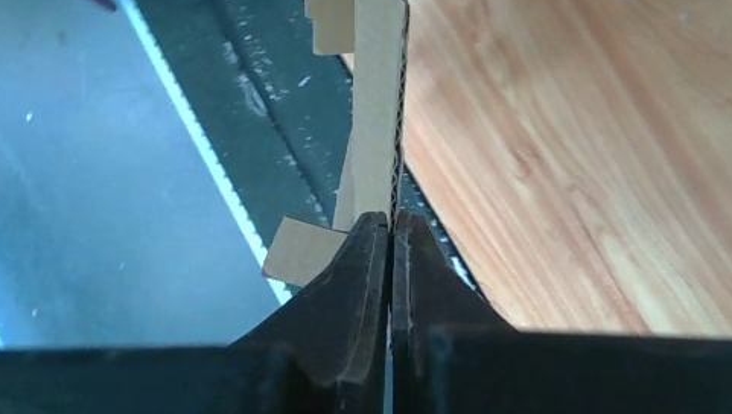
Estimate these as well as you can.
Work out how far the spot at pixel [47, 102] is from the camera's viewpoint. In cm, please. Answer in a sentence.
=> The camera sees the spot at pixel [47, 102] at a depth of 53.4 cm.
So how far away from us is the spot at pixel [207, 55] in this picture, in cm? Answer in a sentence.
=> The scene depth at the spot at pixel [207, 55] is 42.9 cm.
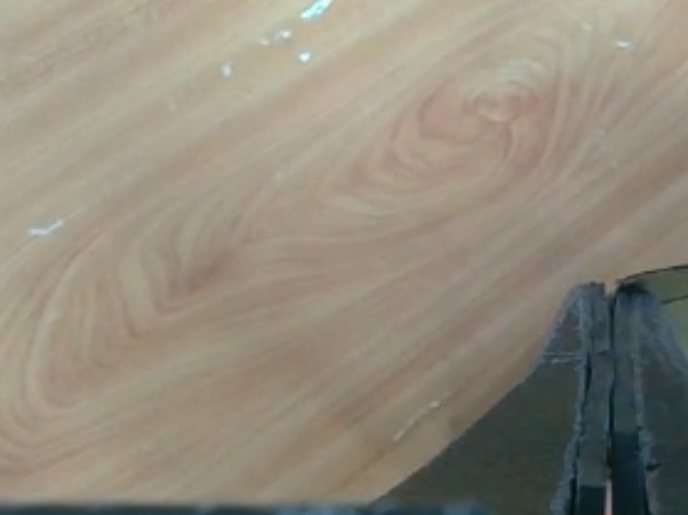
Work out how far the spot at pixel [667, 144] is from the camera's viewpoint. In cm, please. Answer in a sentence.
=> The camera sees the spot at pixel [667, 144] at a depth of 26.2 cm.
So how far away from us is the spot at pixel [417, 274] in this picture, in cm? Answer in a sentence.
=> The scene depth at the spot at pixel [417, 274] is 24.8 cm.
